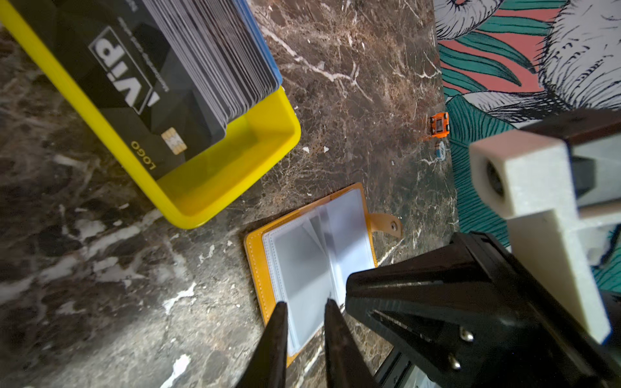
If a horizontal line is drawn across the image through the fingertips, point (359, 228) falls above it.
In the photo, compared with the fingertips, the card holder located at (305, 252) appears higher.
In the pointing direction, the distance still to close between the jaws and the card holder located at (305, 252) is 3.2 inches.
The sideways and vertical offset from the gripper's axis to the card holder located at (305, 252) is 0.1 inches to the right and 1.6 inches down.
